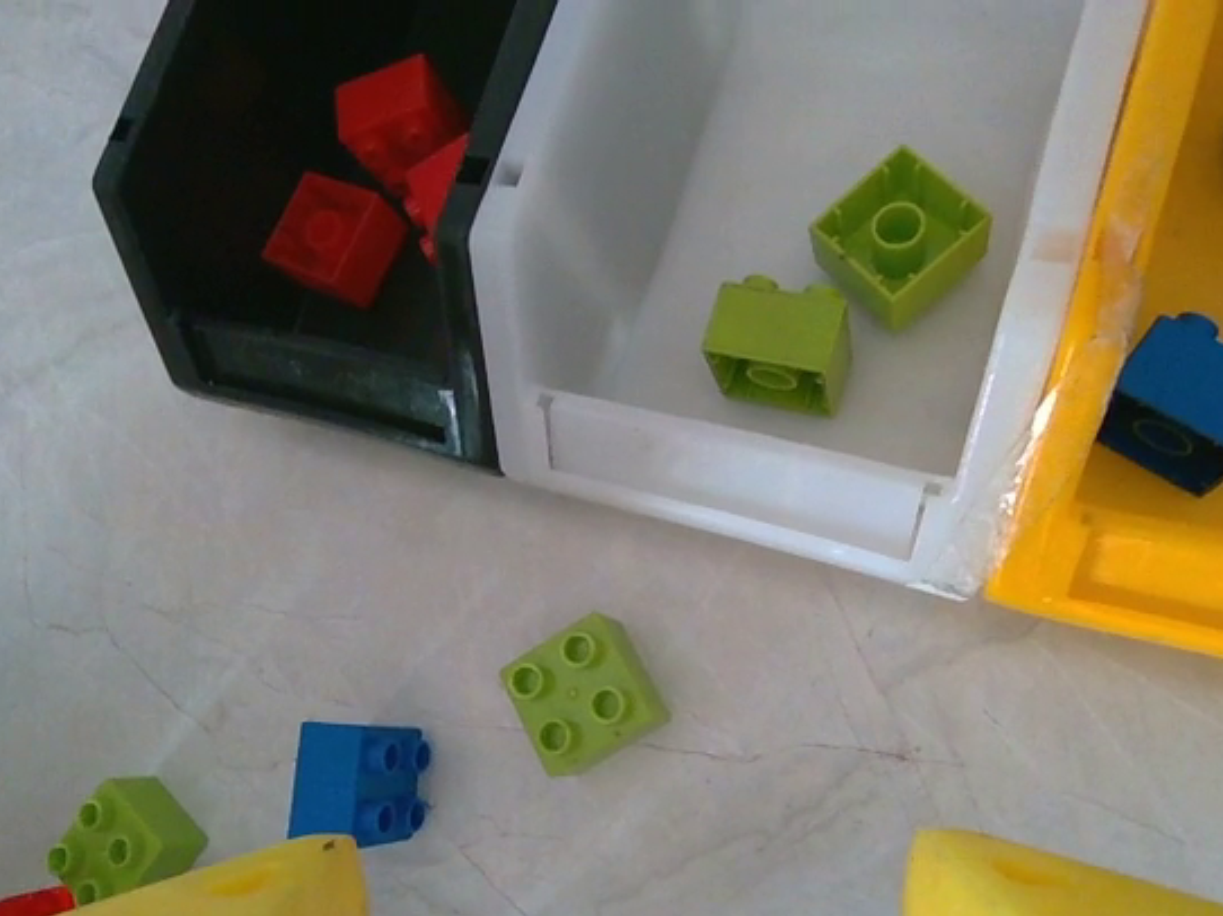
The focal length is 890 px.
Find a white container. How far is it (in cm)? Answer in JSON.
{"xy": [684, 129], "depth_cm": 25.5}
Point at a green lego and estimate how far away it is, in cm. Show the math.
Position in the image: (905, 235)
Endpoints: (854, 189), (951, 287)
Size in pixels = √((951 − 854)² + (287 − 189)²) = 138 px
Physical size ≈ 3.5 cm
Distance = focal length × physical size ÷ size in pixels = 890 × 3.5 ÷ 138 = 22.6 cm
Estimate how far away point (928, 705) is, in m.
0.22
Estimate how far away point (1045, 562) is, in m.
0.18
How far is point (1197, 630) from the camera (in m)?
0.17
